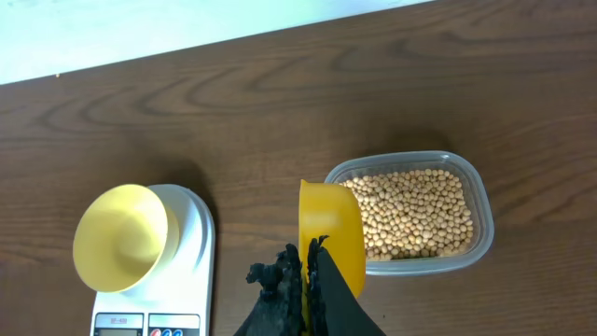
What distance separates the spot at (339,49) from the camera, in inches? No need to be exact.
Close to 19 inches.
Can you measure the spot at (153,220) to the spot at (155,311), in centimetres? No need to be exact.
11 centimetres or so.
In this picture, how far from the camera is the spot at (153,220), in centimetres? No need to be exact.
Roughly 38 centimetres from the viewpoint.
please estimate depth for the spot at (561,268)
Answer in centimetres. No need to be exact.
Approximately 32 centimetres.
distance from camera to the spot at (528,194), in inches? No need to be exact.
14 inches or so.
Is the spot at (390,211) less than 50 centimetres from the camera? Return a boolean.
true
